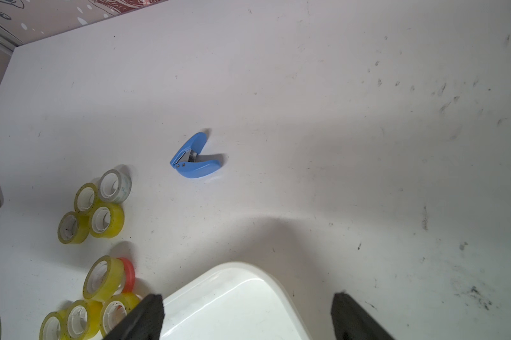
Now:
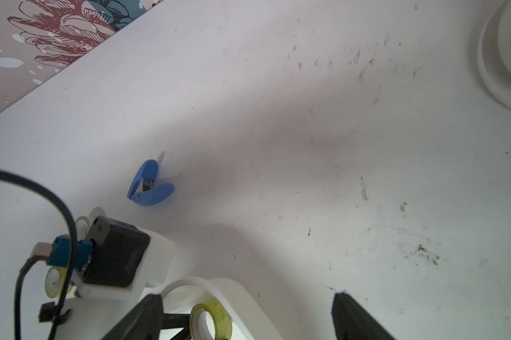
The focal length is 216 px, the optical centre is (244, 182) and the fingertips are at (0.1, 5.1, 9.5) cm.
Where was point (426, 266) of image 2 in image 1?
[476, 308]
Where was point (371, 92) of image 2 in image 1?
[451, 128]
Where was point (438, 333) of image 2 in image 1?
out of view
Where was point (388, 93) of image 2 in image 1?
[468, 134]
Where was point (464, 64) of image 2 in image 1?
out of view
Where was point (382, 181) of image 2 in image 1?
[446, 216]
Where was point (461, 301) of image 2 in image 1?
out of view
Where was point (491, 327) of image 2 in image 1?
out of view
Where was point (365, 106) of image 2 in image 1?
[442, 140]
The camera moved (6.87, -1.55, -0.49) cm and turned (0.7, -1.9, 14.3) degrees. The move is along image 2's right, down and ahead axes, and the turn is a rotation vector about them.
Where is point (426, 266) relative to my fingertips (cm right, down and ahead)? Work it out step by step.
In image 1: (476, 308)
Lens distortion: small
Corrected for the turn = (476, 308) rotated by (-0.7, 1.9, -14.3) degrees = (519, 252)
Disparity in x = 519 - 426 = 93 px
Pixels from centre = 519 - 244 = 275 px
Depth = (focal length * move right - pixels from centre * move ahead) / disparity = (216 * 6.87 - 275 * (-0.49)) / 93 = (1483.92 - (-134.75)) / 93 = 1618.67 / 93 = 17.4 cm
Right of the camera ~ 14.7 cm
Down from the camera ~ 6.4 cm
From the fingertips = (right, down, depth) - fingertips = (14.7, 6.4, 17.4) - (0.1, 5.1, 9.5) = (14.6, 1.3, 7.9) cm
Would the fingertips close on that exact spot? no
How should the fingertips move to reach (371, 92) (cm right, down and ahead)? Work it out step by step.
In image 1: (451, 128)
Lens distortion: small
Corrected for the turn = (451, 128) rotated by (-0.7, 1.9, -14.3) degrees = (444, 77)
Disparity in x = 444 - 371 = 73 px
Pixels from centre = 444 - 244 = 200 px
Depth = (focal length * move right - pixels from centre * move ahead) / disparity = (216 * 6.87 - 200 * (-0.49)) / 73 = (1483.92 - (-98)) / 73 = 1581.92 / 73 = 21.7 cm
Right of the camera ~ 12.8 cm
Down from the camera ~ -8.4 cm
From the fingertips = (right, down, depth) - fingertips = (12.8, -8.4, 21.7) - (0.1, 5.1, 9.5) = (12.7, -13.5, 12.2) cm
Would the fingertips close on that exact spot? no
